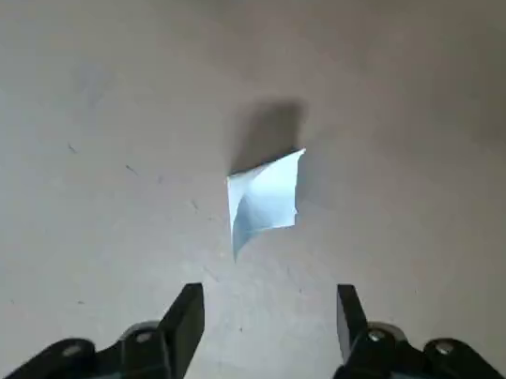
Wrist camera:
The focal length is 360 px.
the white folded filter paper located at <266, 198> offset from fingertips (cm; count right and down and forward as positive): (-1, -3, 8)
